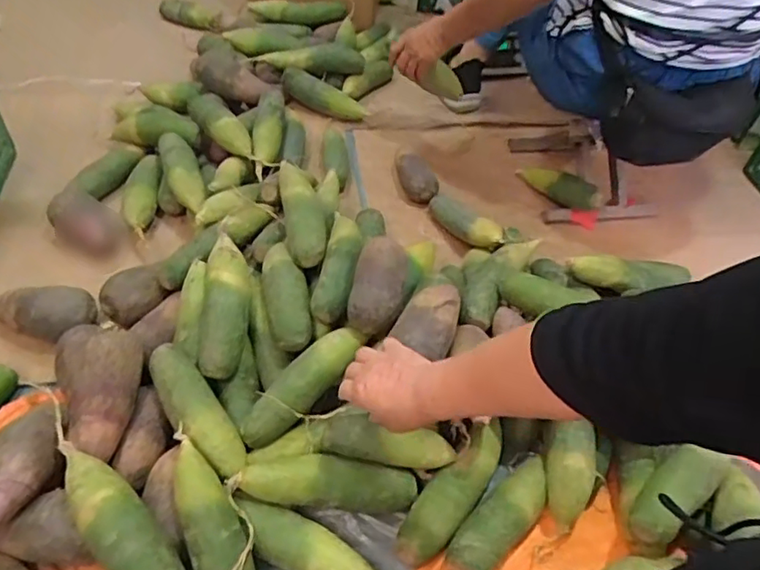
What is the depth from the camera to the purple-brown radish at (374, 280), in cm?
75.2
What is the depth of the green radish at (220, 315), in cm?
75.0
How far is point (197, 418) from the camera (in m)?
0.671
